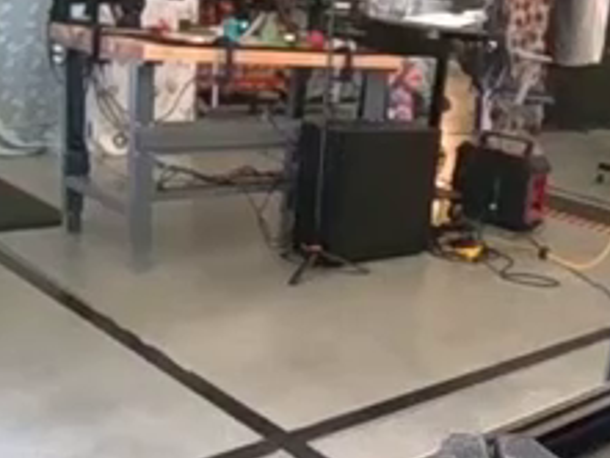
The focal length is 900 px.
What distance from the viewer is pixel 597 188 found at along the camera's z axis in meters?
4.996

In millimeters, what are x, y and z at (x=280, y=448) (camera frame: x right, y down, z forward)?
(-58, 547, 2209)

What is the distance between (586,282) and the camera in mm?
3704

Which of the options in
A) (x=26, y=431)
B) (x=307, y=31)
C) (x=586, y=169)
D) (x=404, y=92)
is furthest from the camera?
(x=586, y=169)

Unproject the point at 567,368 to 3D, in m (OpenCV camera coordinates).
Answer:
(0.851, 0.449, 2.797)

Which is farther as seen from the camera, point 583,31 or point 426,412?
point 583,31

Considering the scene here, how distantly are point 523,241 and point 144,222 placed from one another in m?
1.779

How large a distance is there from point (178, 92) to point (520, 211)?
1.712 meters

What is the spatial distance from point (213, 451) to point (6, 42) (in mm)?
2893

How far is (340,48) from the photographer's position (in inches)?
142.33

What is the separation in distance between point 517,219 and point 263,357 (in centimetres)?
206.5

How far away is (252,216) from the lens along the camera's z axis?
4.363 meters

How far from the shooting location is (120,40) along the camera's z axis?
10.365 ft

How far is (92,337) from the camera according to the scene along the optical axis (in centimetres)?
285.7

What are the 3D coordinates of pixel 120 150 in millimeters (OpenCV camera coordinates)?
(-810, -340, 4202)

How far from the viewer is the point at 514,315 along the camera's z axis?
3.240 metres

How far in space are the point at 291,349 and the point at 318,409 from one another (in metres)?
0.437

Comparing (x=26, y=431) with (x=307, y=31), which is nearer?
(x=26, y=431)

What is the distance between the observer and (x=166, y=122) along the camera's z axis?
381.9 centimetres

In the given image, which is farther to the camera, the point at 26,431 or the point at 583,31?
the point at 583,31

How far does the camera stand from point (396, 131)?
378.8 centimetres

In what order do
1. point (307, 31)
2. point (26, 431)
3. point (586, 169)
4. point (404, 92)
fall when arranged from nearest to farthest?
point (26, 431) < point (307, 31) < point (404, 92) < point (586, 169)

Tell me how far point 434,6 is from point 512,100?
0.739 m
